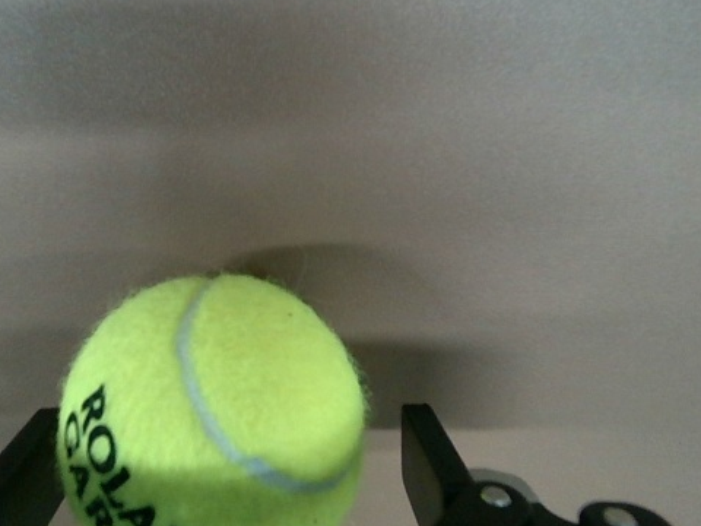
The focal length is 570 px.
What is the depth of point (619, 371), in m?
0.15
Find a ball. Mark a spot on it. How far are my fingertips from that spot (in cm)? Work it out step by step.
Where the fingertips would meet: pixel (236, 418), depth ≈ 16.4 cm
Ball: pixel (213, 411), depth ≈ 10.3 cm
Forward = object depth - fingertip depth = 10.3 - 16.4 = -6.1 cm
Right of the fingertips ≈ 0.0 cm
Down from the fingertips ≈ -2.3 cm
Distance = sqrt(forward^2 + right^2 + down^2) = sqrt((-6.1)^2 + 0.0^2 + (-2.3)^2) = 6.5 cm
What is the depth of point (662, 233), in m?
0.13
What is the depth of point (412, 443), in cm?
13.6
